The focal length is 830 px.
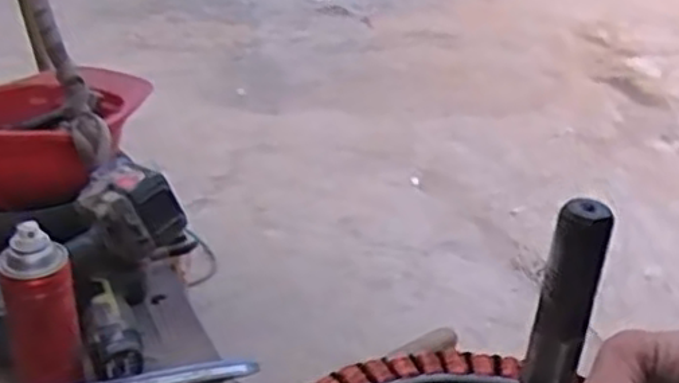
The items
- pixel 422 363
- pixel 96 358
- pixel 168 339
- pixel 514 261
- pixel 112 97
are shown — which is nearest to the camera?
pixel 422 363

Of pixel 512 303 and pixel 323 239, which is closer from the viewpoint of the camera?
pixel 512 303

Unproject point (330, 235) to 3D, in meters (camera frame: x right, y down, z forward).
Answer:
(-0.032, 0.149, 2.775)

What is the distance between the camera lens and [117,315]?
2.698 feet

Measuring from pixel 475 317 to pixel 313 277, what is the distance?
51.3cm

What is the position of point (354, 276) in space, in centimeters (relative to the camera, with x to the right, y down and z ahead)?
(4.5, 25.7, 250.0)

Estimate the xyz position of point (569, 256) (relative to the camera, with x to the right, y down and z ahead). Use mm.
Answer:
(64, 18, 232)

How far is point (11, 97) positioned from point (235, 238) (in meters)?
1.63

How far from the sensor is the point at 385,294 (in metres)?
2.41

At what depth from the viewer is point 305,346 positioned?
215.7 cm

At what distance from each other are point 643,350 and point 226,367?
545 millimetres

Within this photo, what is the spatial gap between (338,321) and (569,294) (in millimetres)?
2042

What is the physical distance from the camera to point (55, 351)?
76.6 cm

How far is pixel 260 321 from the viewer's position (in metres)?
2.25

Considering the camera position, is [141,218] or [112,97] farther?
[112,97]

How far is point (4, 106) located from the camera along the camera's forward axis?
3.578 ft

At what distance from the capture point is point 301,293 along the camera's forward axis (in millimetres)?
2391

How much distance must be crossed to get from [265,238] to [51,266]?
2.02 m

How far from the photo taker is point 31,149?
93.1 cm

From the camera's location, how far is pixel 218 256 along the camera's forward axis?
2.59 meters

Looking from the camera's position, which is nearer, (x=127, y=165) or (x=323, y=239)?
(x=127, y=165)

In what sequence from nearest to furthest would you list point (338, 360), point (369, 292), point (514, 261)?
point (338, 360) → point (369, 292) → point (514, 261)

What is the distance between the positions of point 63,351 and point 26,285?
0.09 m
